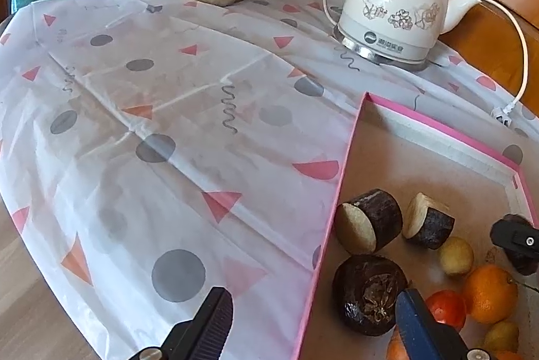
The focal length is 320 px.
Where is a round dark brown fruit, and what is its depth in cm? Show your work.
Position in the image: (368, 283)
Edge pixels: (354, 330), (379, 256)
Size in pixels = sqrt((379 - 354)**2 + (330 - 256)**2) = 78 px
Actual size ~ 4.2 cm
Depth = focal length * actual size / size in pixels = 320 * 4.2 / 78 = 17.2 cm
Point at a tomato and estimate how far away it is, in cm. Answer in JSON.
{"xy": [448, 309], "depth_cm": 16.0}
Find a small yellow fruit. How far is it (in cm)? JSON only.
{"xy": [457, 253], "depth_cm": 19.4}
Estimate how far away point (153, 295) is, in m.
0.152
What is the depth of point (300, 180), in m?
0.227
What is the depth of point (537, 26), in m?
0.355
